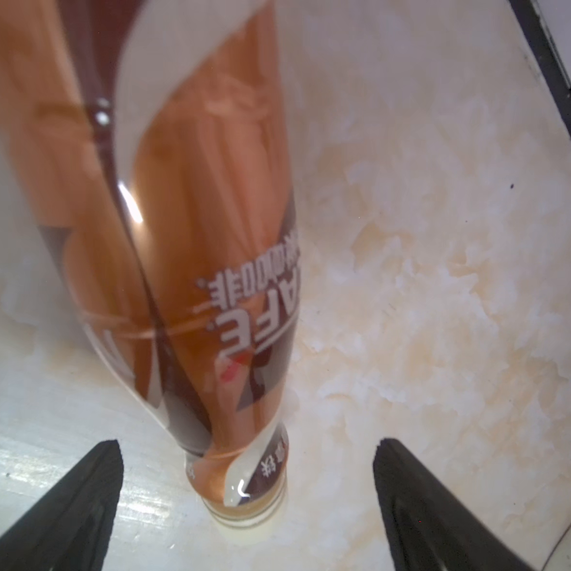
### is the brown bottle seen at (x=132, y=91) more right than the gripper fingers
No

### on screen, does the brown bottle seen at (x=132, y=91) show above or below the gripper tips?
Above

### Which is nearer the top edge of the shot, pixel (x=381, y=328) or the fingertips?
Pixel (x=381, y=328)

